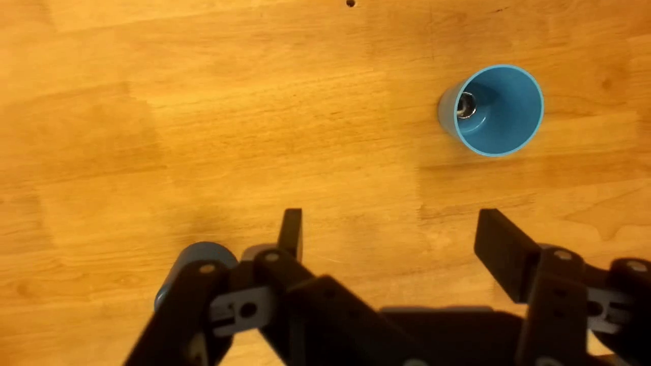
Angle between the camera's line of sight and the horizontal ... 78 deg
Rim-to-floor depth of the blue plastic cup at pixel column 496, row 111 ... 0.08 m
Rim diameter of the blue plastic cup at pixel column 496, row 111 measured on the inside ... 0.07 m
